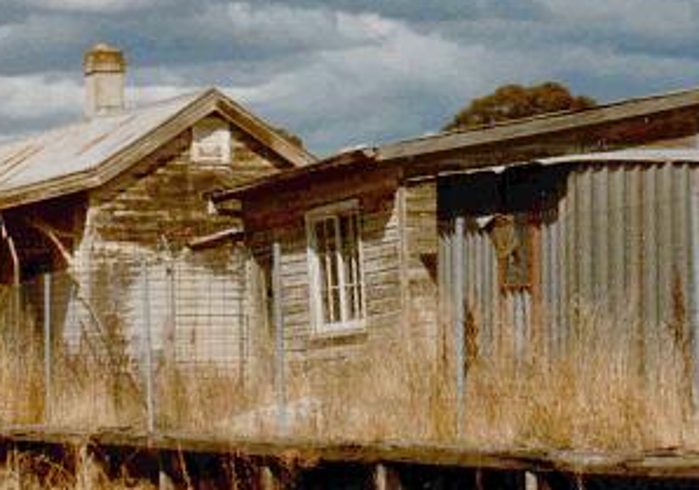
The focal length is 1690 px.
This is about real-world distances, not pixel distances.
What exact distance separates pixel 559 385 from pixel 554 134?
860cm

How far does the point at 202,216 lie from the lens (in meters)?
23.9

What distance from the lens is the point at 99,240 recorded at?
2255 centimetres

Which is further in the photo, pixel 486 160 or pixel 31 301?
pixel 31 301

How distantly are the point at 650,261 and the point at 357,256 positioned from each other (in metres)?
4.24

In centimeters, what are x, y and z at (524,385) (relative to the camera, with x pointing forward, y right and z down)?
(1098, 111, 90)

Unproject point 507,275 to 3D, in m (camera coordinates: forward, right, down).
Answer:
(15.82, 1.45, 0.28)

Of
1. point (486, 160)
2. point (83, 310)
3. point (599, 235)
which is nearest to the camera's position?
point (599, 235)

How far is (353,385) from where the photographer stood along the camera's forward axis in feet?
44.2

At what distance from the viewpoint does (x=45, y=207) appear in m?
23.2

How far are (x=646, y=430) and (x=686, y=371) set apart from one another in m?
1.84

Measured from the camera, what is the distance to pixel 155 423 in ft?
45.7

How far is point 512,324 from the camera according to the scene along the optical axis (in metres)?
15.5

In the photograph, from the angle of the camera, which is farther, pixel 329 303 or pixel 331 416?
pixel 329 303

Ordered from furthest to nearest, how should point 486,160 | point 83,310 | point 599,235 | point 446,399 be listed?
point 83,310
point 486,160
point 599,235
point 446,399

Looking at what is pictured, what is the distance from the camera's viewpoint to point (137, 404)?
15.4 m

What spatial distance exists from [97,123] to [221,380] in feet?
40.0

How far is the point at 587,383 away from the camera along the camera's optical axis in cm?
1052

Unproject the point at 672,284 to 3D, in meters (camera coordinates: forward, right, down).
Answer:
(15.10, 2.80, 0.35)

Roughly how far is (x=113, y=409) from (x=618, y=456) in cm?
647

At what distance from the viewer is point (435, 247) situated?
17.6 m

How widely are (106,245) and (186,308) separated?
1.39m

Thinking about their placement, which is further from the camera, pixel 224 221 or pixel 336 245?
pixel 224 221
